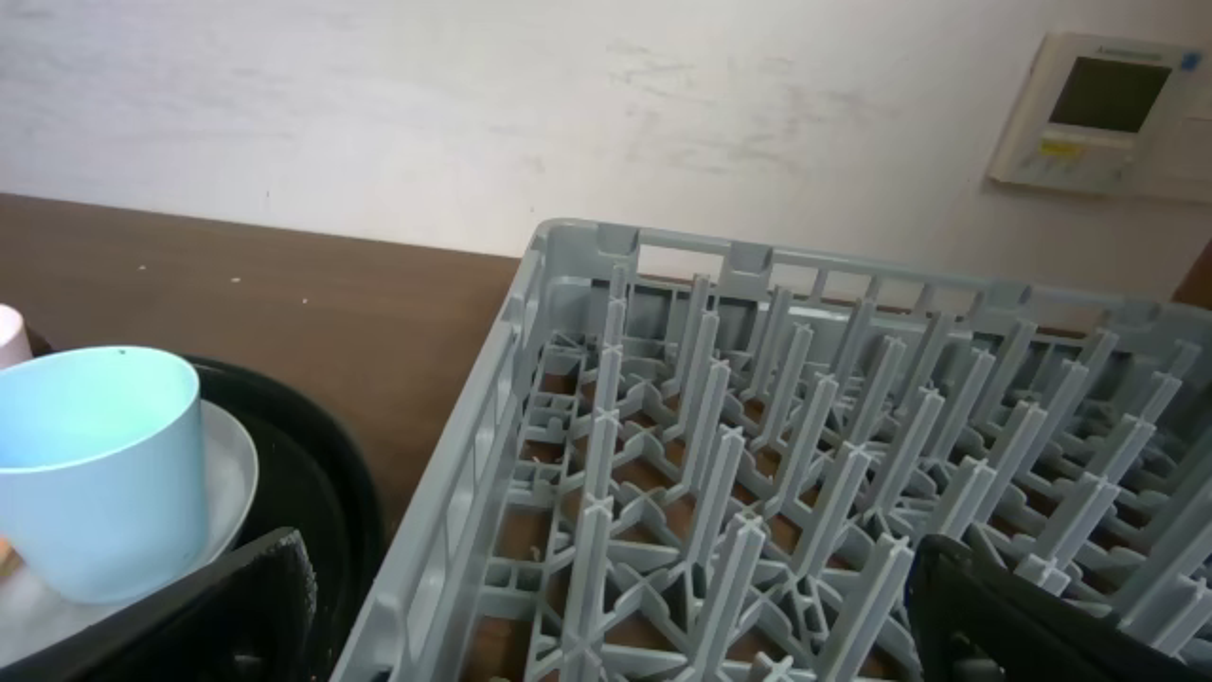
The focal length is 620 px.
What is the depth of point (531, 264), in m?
0.363
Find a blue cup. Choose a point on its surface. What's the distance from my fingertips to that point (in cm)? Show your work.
Where the fingertips would meet: pixel (599, 565), depth ≈ 9.5 cm
Blue cup: pixel (103, 466), depth ≈ 20.5 cm
Forward = object depth − fingertip depth = 20.5 − 9.5 = 11.0 cm
Right of the fingertips ≈ -16.8 cm
Down from the fingertips ≈ 0.8 cm
Straight-line distance = √(forward² + right² + down²) = √(11.0² + (-16.8)² + 0.8²) = 20.1 cm
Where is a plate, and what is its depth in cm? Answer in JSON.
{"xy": [44, 618], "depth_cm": 24.2}
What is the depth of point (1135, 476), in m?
0.393
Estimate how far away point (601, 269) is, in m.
0.450
